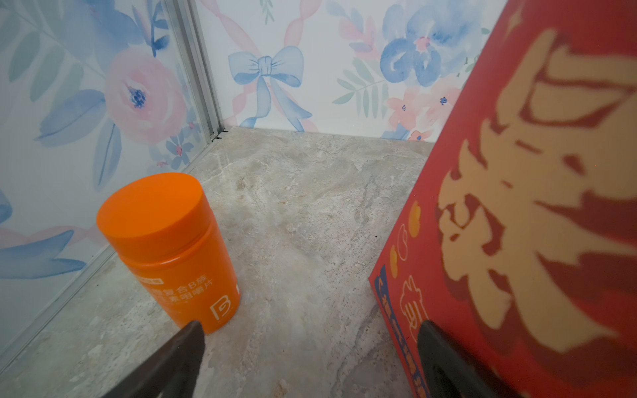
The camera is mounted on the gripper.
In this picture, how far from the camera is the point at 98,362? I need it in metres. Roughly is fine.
0.16 meters
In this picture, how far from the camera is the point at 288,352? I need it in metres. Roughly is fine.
0.17 meters
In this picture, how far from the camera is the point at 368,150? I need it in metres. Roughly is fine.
0.39 meters
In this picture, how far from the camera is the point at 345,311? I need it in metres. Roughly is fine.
0.19 meters
